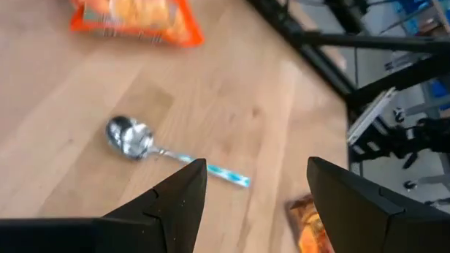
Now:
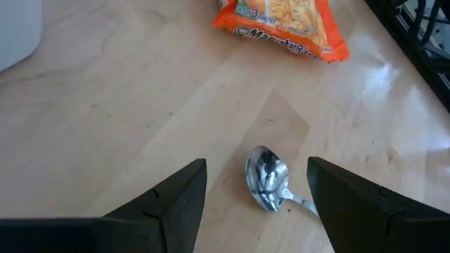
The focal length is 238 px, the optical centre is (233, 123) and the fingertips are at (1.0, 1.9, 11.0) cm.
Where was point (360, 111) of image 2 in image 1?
[226, 80]
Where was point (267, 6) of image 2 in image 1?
[112, 10]
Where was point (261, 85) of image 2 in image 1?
[127, 71]
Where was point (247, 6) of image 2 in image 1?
[93, 12]
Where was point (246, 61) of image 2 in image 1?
[111, 53]
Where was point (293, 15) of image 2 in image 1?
[141, 14]
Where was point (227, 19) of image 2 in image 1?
[78, 24]
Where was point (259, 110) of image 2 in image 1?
[125, 90]
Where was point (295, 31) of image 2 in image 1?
[145, 27]
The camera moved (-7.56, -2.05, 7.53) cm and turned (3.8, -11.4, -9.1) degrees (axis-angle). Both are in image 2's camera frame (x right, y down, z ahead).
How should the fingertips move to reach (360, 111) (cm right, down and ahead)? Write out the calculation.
Match in image 1: (226, 80)
Lens distortion: small
With the camera's turn undone = (226, 80) rotated by (-3.8, 11.4, 9.1) degrees = (279, 99)
Parallax in x = 279 - 360 = -81 px
Pixels from centre = 279 - 233 = 46 px
Depth = (focal length * move right - pixels from centre * move ahead) / parallax = (238 * (-7.56) - 46 * 7.53) / (-81) = (-1799.28 - 346.38) / (-81) = -2145.66 / (-81) = 26.5 cm
Right of the camera ~ 14.3 cm
Down from the camera ~ -1.4 cm
From the fingertips = (right, down, depth) - fingertips = (14.3, -1.4, 26.5) - (1.0, 1.9, 11.0) = (13.3, -3.3, 15.5) cm
Between the fingers? no
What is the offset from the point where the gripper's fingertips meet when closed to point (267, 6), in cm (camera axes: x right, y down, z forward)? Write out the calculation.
Match in image 1: (112, 10)
Lens distortion: small
With the camera's turn undone = (112, 10) rotated by (-3.8, 11.4, 9.1) degrees = (185, 23)
Parallax in x = 185 - 267 = -82 px
Pixels from centre = 185 - 233 = -48 px
Depth = (focal length * move right - pixels from centre * move ahead) / parallax = (238 * (-7.56) - (-48) * 7.53) / (-82) = (-1799.28 - (-361.44)) / (-82) = -1437.84 / (-82) = 17.5 cm
Right of the camera = (x - centre x) * depth / focal length = (267 - 233) * 17.5 / 238 = 2.5 cm
Down from the camera = (y - centre y) * depth / focal length = (6 - 123) * 17.5 / 238 = -8.6 cm
From the fingertips = (right, down, depth) - fingertips = (2.5, -8.6, 17.5) - (1.0, 1.9, 11.0) = (1.5, -10.5, 6.5) cm
Between the fingers? no
